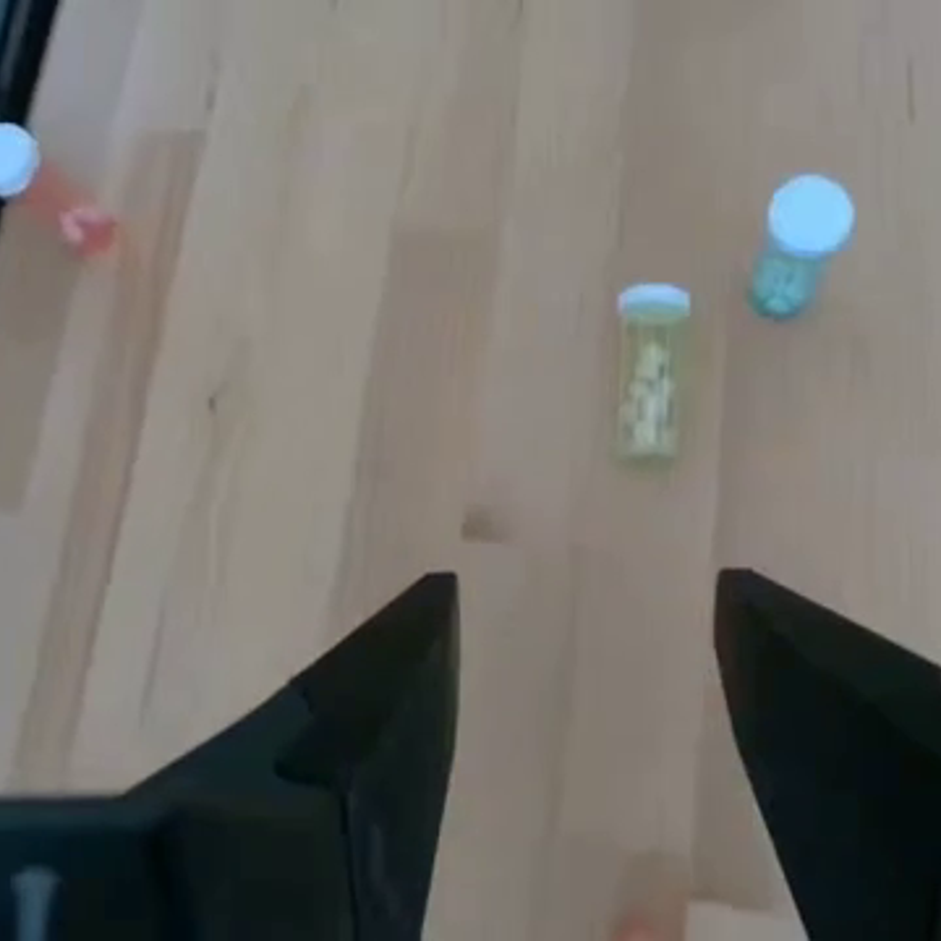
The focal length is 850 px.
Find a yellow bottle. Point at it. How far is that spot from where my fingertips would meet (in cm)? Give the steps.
Where the fingertips would meet: pixel (604, 614), depth ≈ 10.9 cm
Yellow bottle: pixel (654, 304), depth ≈ 31.4 cm
Ahead = object depth − fingertip depth = 31.4 − 10.9 = 20.5 cm
Right of the fingertips ≈ 3.8 cm
Down from the fingertips ≈ -8.0 cm
Total distance = √(ahead² + right² + down²) = √(20.5² + 3.8² + (-8.0)²) = 22.3 cm
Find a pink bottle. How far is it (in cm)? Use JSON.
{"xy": [9, 171], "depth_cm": 31.8}
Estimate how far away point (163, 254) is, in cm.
37.1
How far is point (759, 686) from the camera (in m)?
0.10
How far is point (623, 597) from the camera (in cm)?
31.2
